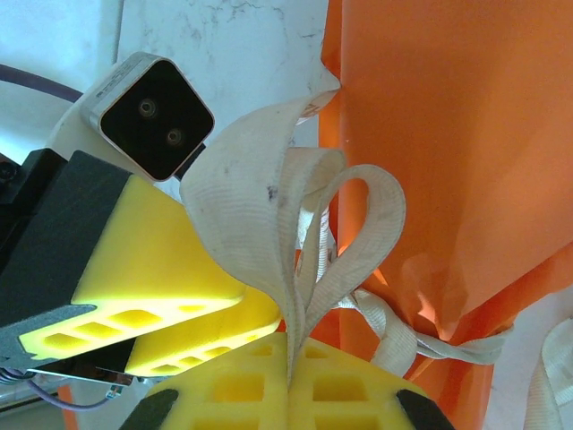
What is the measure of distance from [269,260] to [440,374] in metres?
0.090

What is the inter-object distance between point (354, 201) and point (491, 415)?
12.0cm

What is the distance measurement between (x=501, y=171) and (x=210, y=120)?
0.132 meters

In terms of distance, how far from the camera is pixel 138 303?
3.08 inches

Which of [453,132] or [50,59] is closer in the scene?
[453,132]

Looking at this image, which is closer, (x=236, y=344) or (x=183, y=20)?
(x=236, y=344)

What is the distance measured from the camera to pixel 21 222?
106 mm

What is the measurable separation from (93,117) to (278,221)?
11.6 cm

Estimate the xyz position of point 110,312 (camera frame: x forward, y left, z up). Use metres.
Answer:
(0.079, 0.039, -0.021)

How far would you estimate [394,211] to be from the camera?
0.089m

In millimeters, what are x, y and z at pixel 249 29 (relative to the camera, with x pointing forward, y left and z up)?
(280, 30, 151)

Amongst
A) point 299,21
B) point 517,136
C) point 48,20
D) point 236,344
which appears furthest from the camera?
point 48,20

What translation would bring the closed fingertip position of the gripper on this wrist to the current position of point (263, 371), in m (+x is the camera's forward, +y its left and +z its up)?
(-0.022, 0.005, 0.005)

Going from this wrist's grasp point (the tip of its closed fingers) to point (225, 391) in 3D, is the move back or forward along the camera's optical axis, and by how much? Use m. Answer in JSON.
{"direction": "back", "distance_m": 0.021}

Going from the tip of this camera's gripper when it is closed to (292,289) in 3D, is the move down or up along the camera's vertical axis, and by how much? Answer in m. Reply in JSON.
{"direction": "up", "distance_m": 0.022}

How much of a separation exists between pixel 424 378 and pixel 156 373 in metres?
0.092

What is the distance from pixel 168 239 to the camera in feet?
0.279

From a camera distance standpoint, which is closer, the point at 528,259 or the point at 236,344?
the point at 528,259

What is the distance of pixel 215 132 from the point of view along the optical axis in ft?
1.047

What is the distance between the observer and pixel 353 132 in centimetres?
9.8

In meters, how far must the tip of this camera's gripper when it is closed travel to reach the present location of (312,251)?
0.030

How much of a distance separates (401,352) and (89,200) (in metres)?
0.101

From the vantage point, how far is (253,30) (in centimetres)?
27.5

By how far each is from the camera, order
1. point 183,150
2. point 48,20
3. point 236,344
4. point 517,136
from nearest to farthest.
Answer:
1. point 517,136
2. point 236,344
3. point 183,150
4. point 48,20

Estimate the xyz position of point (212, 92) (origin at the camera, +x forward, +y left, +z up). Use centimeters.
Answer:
(32.6, 6.8, 11.6)

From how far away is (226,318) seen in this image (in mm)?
112

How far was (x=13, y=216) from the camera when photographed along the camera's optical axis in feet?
0.356
